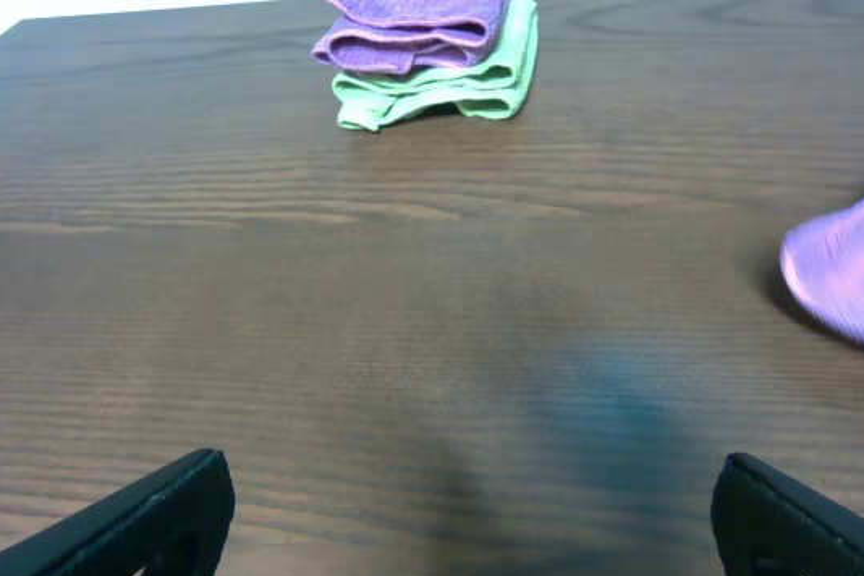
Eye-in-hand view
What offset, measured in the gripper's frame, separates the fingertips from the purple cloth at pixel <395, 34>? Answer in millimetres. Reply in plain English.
About 47 millimetres to the left, 73 millimetres up and 315 millimetres forward.

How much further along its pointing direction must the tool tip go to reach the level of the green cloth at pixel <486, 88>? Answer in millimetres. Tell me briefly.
315 millimetres from the fingertips.

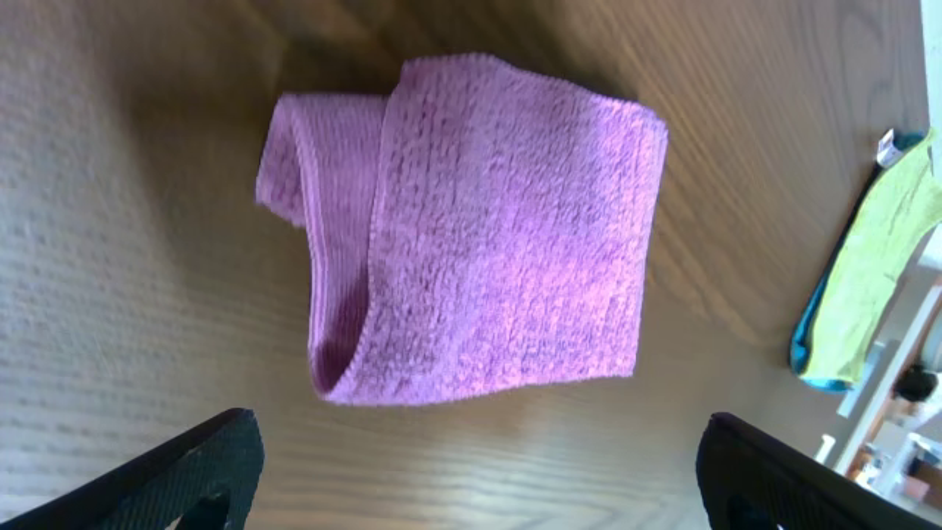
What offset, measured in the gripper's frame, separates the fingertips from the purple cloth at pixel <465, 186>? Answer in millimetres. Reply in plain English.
About 2 millimetres to the left, 29 millimetres up and 75 millimetres forward.

